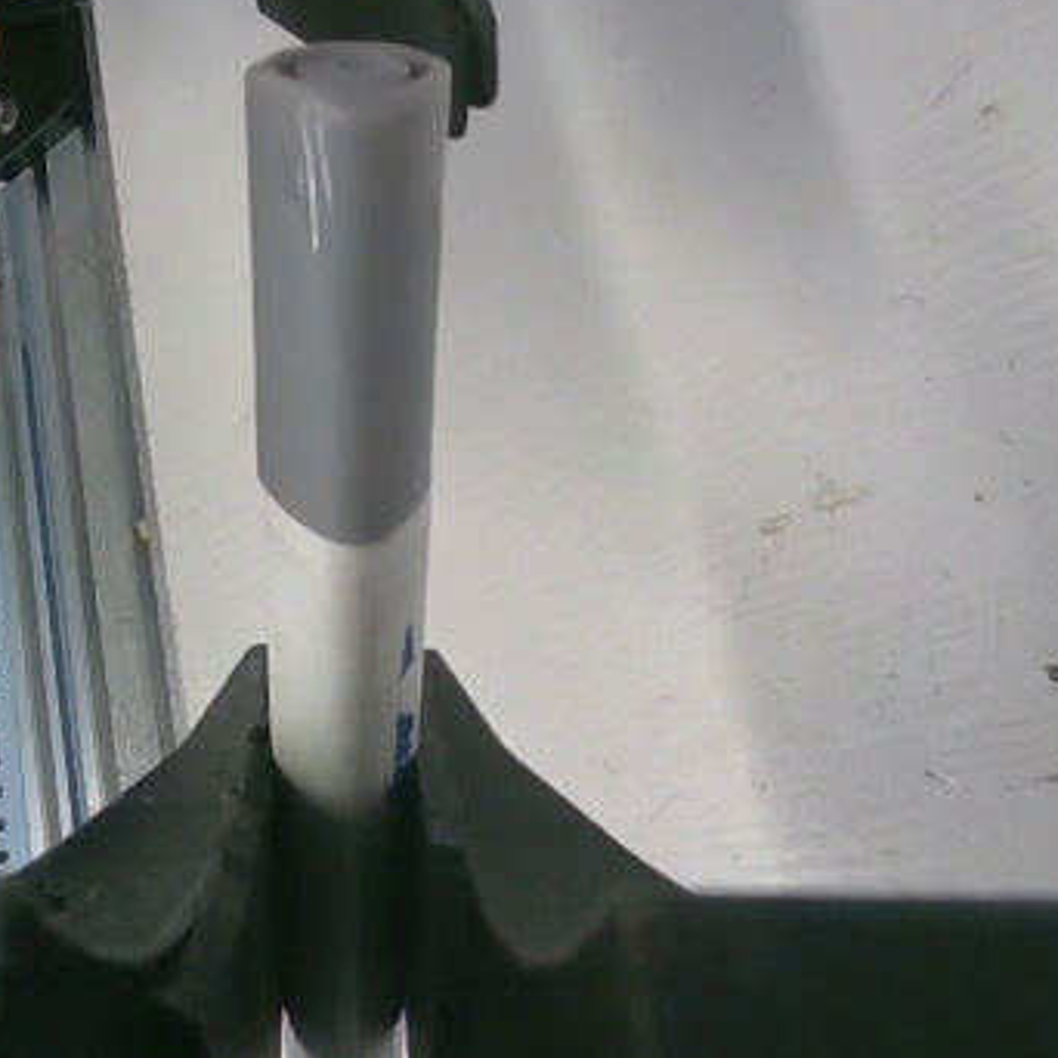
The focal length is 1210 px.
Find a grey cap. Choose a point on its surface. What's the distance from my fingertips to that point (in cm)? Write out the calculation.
Where the fingertips would meet: pixel (348, 677), depth ~ 14.9 cm
Grey cap: pixel (344, 116), depth ~ 6.7 cm
Forward = object depth - fingertip depth = 6.7 - 14.9 = -8.2 cm
Right of the fingertips ~ 0.1 cm
Down from the fingertips ~ -4.1 cm
Distance = sqrt(forward**2 + right**2 + down**2) = sqrt((-8.2)**2 + 0.1**2 + (-4.1)**2) = 9.2 cm
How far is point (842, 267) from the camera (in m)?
0.251
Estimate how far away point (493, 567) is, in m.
0.301
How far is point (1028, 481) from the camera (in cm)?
22.4
